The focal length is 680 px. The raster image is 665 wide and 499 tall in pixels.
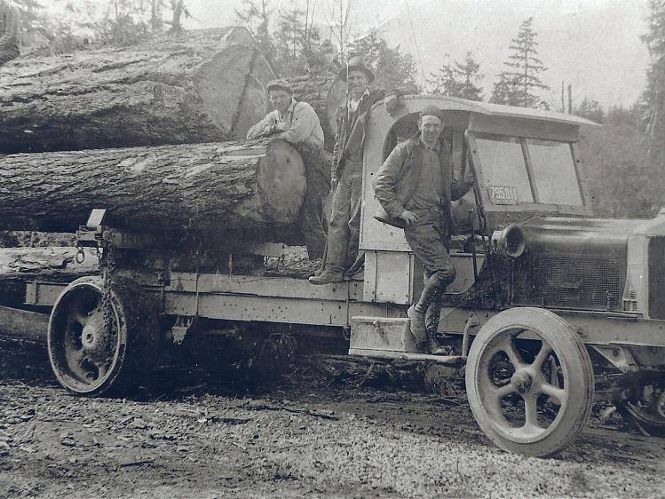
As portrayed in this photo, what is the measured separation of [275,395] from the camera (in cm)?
648

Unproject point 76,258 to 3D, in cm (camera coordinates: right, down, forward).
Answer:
(-238, 9, 628)

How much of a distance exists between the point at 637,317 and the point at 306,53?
217 inches

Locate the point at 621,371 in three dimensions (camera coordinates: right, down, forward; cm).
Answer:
(191, 81, 450)

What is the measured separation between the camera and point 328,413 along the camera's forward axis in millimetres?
5621

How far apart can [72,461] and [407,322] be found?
246cm

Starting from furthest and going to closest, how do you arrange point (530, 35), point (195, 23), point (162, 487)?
point (530, 35), point (195, 23), point (162, 487)

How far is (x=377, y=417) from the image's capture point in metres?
5.56

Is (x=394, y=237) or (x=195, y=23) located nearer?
(x=394, y=237)

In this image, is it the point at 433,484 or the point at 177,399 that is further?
the point at 177,399

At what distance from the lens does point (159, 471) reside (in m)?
4.06

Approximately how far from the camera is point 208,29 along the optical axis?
7.32 m

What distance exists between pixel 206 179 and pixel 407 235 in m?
1.86

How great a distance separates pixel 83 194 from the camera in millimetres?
6297

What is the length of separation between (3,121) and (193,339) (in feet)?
9.87

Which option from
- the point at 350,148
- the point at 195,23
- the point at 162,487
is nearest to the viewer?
the point at 162,487

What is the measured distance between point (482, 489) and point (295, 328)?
2.76 meters

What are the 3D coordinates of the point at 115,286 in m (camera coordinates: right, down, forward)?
(-1.98, 0.34, 6.16)

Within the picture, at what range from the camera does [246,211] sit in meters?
5.78

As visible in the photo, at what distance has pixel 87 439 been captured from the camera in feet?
15.6

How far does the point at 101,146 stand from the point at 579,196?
4613mm

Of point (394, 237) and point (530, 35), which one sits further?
point (530, 35)

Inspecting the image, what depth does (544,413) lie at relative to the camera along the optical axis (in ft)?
18.7
